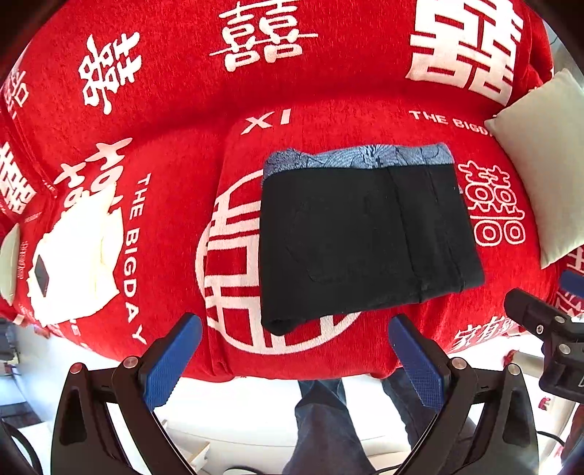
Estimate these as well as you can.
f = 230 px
quick q: the black pants near (361,241) farther from cam than the red sofa seat near (172,205)? Write 1 for yes and 0 for no. Answer: 0
Find the distance between the black pants near (361,241) and the surface at (459,333). Answer: 249mm
What's the camera's distance to the surface at (319,329)? Answer: 296mm
When you look at this picture and think about how far things are from the camera, which would you say is nearer, the surface at (218,113) or the surface at (212,250)? Answer: The surface at (212,250)
Find the distance between the surface at (459,333) and the camera. Answer: 272mm
Work out how far the surface at (326,111) is from the camera's viewpoint. Answer: 384mm
Give me the range from the camera to the surface at (447,122). Answer: 344mm
Give the depth of the surface at (211,123) relative to the camera. Answer: 417mm
